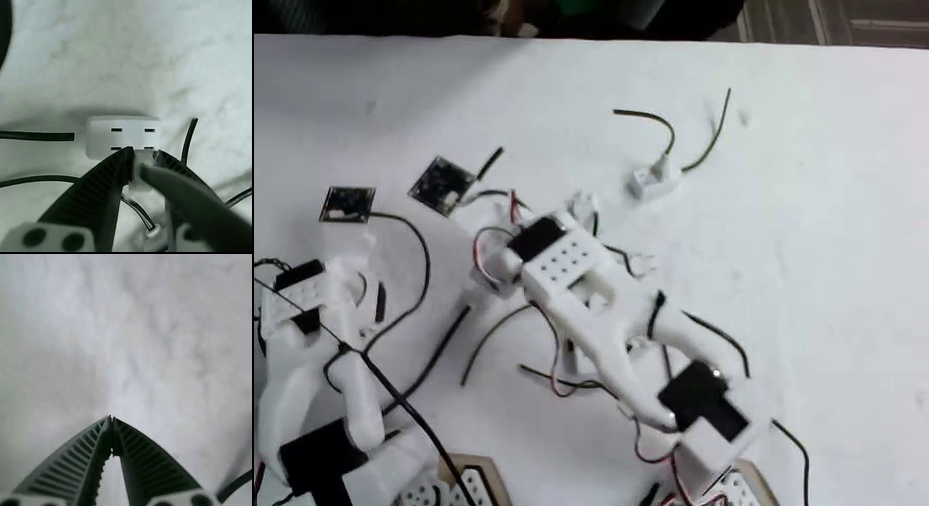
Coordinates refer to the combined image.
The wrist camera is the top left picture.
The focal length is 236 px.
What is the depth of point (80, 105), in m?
0.166
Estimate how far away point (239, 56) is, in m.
0.178
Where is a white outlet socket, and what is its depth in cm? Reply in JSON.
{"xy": [123, 137], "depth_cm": 15.6}
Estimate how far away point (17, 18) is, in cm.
15.8
